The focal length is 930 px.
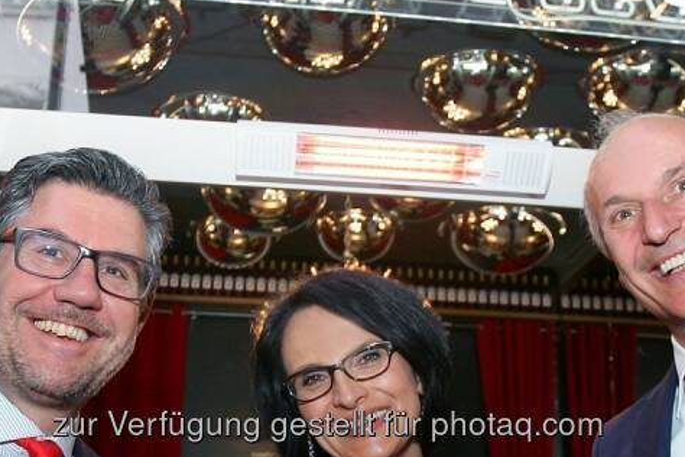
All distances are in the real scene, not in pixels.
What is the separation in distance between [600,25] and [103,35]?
1.69m

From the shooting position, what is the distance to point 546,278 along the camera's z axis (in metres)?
8.35

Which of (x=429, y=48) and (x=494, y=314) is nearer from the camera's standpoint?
(x=429, y=48)

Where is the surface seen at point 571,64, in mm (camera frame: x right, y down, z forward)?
(1014, -719, 4203)

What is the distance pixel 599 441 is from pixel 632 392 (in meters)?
6.11

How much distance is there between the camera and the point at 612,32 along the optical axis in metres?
3.25

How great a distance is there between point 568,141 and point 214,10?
169 centimetres

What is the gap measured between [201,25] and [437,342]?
1966 millimetres

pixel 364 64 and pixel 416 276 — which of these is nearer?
pixel 364 64

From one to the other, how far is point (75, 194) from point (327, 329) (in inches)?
28.5

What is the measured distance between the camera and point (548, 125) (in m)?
4.52

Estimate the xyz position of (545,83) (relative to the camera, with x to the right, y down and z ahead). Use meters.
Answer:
(0.94, -0.67, 4.41)

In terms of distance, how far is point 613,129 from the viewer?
201cm

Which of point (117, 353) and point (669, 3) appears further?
point (669, 3)

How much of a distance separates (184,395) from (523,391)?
4956mm

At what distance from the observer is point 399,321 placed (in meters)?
2.21

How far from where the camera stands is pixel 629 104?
360 centimetres

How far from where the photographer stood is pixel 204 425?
3.63m

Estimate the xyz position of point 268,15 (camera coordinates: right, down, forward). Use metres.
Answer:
(-0.27, -0.76, 3.44)

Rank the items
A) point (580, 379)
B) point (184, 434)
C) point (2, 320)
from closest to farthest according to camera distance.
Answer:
point (2, 320) < point (184, 434) < point (580, 379)

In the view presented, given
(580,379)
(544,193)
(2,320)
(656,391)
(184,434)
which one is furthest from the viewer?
(580,379)

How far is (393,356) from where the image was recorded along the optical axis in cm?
219

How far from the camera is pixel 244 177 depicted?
2829 mm
